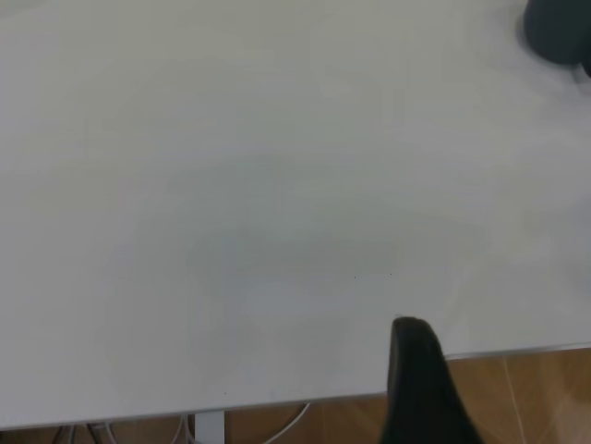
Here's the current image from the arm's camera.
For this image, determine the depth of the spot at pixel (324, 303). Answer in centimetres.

48.7 cm

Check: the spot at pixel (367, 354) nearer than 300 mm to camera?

no

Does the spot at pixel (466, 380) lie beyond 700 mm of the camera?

yes

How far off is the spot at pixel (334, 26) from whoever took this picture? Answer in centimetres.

61.7 cm

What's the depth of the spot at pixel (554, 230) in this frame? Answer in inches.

20.1 in

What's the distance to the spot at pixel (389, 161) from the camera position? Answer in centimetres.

54.5 cm

